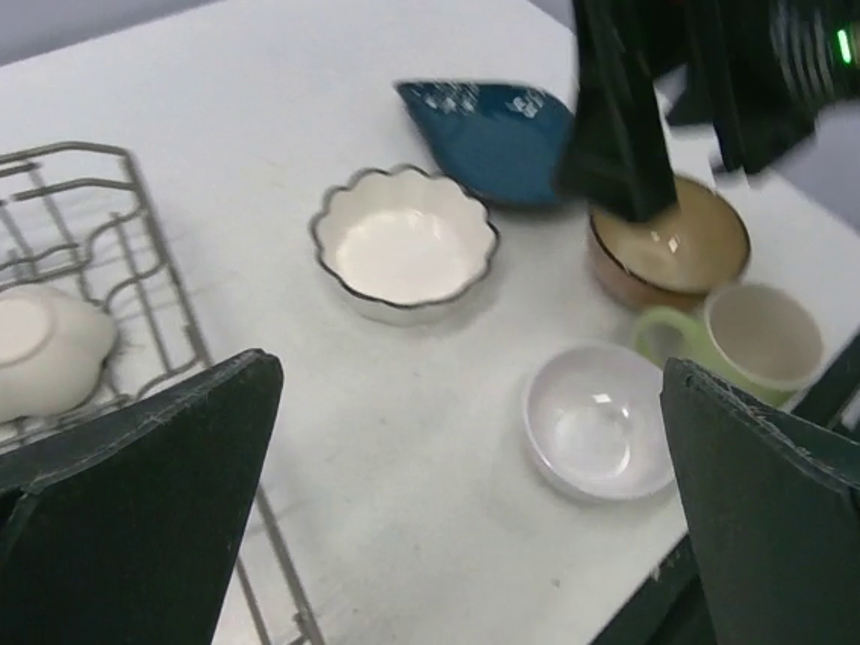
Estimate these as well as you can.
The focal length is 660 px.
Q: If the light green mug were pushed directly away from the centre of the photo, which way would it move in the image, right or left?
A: right
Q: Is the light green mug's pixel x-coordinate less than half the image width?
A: no
